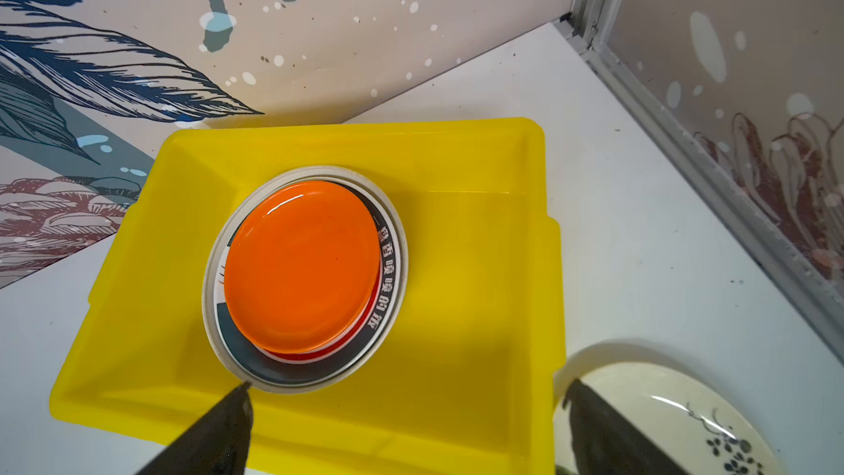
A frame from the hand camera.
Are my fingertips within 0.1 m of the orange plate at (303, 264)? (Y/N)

N.

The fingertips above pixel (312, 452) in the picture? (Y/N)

Y.

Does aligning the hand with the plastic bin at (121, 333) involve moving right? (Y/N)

N.

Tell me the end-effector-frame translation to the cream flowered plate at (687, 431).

Right: 0.202 m; down: 0.146 m; forward: 0.078 m.

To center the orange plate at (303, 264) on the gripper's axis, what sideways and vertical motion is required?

Left: 0.102 m; down: 0.089 m.

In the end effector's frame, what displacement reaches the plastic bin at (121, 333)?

Left: 0.252 m; down: 0.122 m; forward: 0.148 m.

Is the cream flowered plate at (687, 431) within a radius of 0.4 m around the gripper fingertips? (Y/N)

Y.

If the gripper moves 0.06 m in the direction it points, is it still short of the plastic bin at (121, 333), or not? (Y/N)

Y.

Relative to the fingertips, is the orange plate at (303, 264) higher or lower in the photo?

Higher.

